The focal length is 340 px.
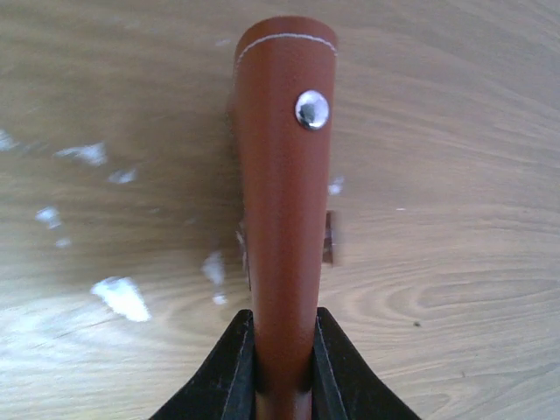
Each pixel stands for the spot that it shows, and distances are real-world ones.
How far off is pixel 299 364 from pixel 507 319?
232 millimetres

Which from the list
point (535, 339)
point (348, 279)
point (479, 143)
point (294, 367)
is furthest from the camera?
point (535, 339)

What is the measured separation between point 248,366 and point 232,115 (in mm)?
91

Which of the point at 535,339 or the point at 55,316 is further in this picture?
the point at 535,339

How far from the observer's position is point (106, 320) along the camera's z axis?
121mm

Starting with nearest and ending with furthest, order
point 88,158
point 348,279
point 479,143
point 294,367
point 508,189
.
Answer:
point 294,367 < point 88,158 < point 348,279 < point 479,143 < point 508,189

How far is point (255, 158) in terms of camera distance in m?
0.061

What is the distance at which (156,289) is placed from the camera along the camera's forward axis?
0.127 meters

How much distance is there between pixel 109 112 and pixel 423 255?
0.165 meters

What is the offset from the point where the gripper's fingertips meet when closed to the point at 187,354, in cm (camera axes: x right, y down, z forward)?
(-3.8, 2.5, 4.2)

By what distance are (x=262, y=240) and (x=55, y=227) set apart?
8.2 centimetres

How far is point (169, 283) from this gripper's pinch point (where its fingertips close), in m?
0.055

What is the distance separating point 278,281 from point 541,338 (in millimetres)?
299

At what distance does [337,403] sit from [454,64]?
0.581 feet

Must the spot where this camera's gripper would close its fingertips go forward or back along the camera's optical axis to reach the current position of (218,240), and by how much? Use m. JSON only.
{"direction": "forward", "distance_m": 0.039}

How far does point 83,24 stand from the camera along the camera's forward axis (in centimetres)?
10.2

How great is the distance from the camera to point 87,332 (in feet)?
0.392

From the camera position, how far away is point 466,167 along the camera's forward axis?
0.190m

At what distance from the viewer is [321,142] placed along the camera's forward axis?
0.198 ft

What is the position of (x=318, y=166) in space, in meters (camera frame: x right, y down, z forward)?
(0.007, -0.008, 0.062)

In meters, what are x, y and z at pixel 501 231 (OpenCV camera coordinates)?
(0.141, 0.013, 0.217)

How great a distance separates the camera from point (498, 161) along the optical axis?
202 mm

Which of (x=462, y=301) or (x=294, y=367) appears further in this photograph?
(x=462, y=301)

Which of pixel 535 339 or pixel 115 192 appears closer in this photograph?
pixel 115 192

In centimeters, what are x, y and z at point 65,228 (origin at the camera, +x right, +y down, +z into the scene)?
(-7.0, 0.6, 11.1)

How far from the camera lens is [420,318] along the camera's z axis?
0.647 feet

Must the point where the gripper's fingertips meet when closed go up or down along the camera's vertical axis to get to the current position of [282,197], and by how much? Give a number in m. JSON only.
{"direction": "up", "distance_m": 0.035}
